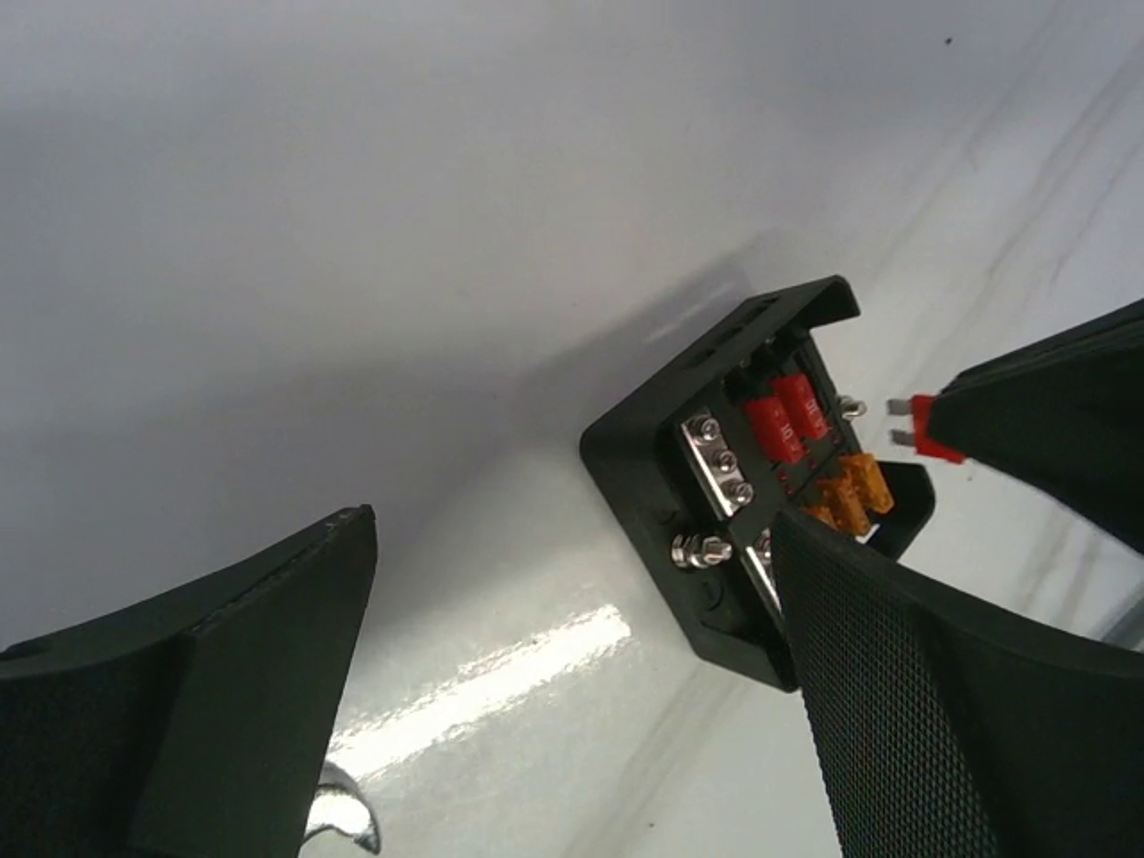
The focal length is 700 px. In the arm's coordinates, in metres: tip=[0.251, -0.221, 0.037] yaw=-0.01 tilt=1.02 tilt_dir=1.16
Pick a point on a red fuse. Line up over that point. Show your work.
Red fuse: pixel (792, 388)
Going straight down, the gripper lands at: (480, 506)
Error right in the picture ≈ 0.077 m
Error up in the picture ≈ 0.031 m
Picture right, in the arm's axes = (cos(yaw), sin(yaw)) = (cos(-0.01), sin(-0.01)) = (1.000, -0.010)
Picture up, in the arm's axes = (-sin(yaw), cos(yaw)) = (0.010, 1.000)
Move = error right × picture right + error up × picture up = 0.077 × (1.000, -0.010) + 0.031 × (0.010, 1.000) = (0.077, 0.030) m
Goal = tip + move = (0.251, -0.221) + (0.077, 0.030) = (0.328, -0.191) m
Length of the move = √(0.077² + 0.030²) = 0.083 m
Lined up already (within 0.02 m)? 0.083 ≥ 0.02, so no
